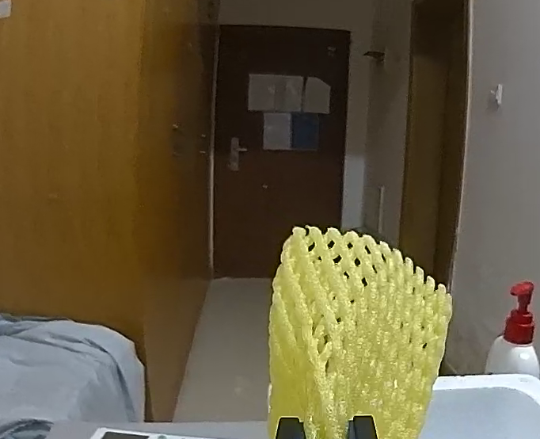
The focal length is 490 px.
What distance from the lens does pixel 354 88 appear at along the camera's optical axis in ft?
12.590

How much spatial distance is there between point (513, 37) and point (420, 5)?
114.7 centimetres

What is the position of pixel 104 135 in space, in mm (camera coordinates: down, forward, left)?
(-245, 1307, 463)

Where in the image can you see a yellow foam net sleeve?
[355, 356]

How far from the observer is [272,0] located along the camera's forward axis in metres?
3.722

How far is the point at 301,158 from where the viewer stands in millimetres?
3912

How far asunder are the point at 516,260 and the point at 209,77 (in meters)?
2.559

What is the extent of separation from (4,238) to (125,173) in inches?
17.29

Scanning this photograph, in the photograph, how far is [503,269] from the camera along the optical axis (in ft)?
5.565

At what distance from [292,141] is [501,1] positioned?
232.9 cm

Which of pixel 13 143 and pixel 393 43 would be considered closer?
pixel 13 143

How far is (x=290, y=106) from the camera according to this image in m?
3.852

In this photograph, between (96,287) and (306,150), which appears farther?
(306,150)

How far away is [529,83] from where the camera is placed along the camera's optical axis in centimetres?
153.0

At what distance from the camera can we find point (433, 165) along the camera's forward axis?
9.063ft

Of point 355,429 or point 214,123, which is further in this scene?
point 214,123

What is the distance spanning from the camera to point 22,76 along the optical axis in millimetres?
1266

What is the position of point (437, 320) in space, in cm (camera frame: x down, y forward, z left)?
(3.5, 16.1, -5.9)
